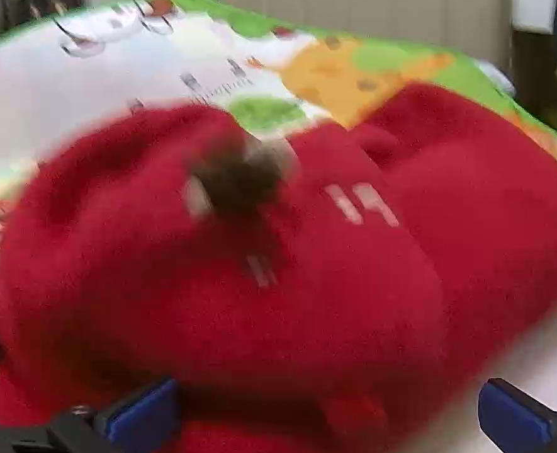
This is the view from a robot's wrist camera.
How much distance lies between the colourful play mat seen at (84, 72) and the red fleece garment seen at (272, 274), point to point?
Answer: 69.0 centimetres
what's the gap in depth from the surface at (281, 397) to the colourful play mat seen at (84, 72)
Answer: 56.2 centimetres
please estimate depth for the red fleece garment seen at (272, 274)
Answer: 14.1 centimetres
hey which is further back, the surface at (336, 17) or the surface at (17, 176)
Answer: The surface at (336, 17)
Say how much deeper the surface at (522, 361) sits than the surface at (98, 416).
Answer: 12.4 centimetres
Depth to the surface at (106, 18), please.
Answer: 75.5 centimetres
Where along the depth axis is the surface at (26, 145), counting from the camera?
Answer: 63.9 centimetres
